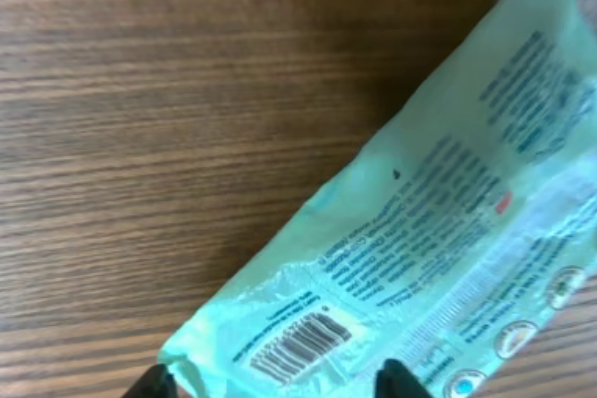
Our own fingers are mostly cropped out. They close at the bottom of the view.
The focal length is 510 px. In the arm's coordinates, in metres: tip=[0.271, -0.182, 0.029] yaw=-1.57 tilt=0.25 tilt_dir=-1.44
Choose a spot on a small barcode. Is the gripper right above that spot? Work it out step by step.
Small barcode: pixel (316, 334)
Spot straight below the gripper: (246, 310)
Error right in the picture ≈ 0.016 m
Error up in the picture ≈ -0.007 m
Picture right, in the arm's axes = (cos(yaw), sin(yaw)) = (cos(-1.57), sin(-1.57)) = (0.001, -1.000)
Picture up, in the arm's axes = (-sin(yaw), cos(yaw)) = (1.000, 0.001)
Move = error right · picture right + error up · picture up = 0.016 · (0.001, -1.000) + (-0.007) · (1.000, 0.001) = (-0.007, -0.016) m
New position = tip + move = (0.271, -0.182) + (-0.007, -0.016) = (0.264, -0.198) m
Length of the move = √((-0.007)² + (-0.016)²) = 0.017 m
Lined up (within 0.02 m)? 0.017 < 0.02, so yes
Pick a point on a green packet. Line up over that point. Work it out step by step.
Green packet: pixel (532, 166)
Spot straight below the gripper: (246, 310)
Error right in the picture ≈ 0.064 m
Error up in the picture ≈ 0.034 m
Picture right, in the arm's axes = (cos(yaw), sin(yaw)) = (cos(-1.57), sin(-1.57)) = (0.001, -1.000)
Picture up, in the arm's axes = (-sin(yaw), cos(yaw)) = (1.000, 0.001)
Move = error right · picture right + error up · picture up = 0.064 · (0.001, -1.000) + 0.034 · (1.000, 0.001) = (0.034, -0.064) m
New position = tip + move = (0.271, -0.182) + (0.034, -0.064) = (0.305, -0.246) m
Length of the move = √(0.034² + (-0.064)²) = 0.072 m
Lined up to begin with (within 0.02 m)? 0.072 ≥ 0.02, so no
